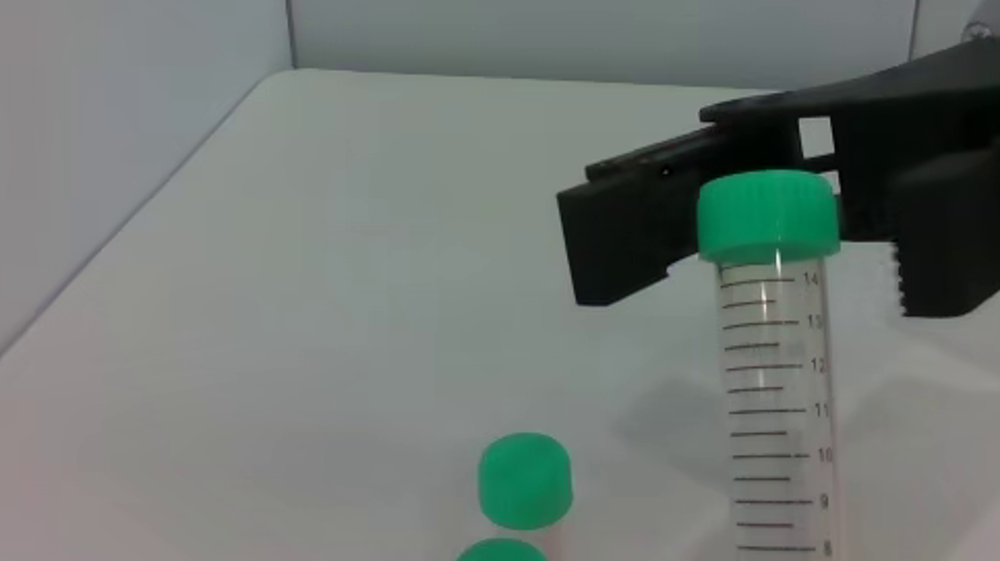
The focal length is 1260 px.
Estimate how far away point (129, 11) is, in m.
0.598
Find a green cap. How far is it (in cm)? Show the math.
Position in the image: (526, 487)
Edges: (479, 481), (570, 481)
Size in the image = 570 - 479 = 91 px
Real size ≈ 2.0 cm
Distance from the camera = focal length * real size / size in the image = 1260 * 2.0 / 91 = 27.7 cm
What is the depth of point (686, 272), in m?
0.571
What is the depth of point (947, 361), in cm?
50.7
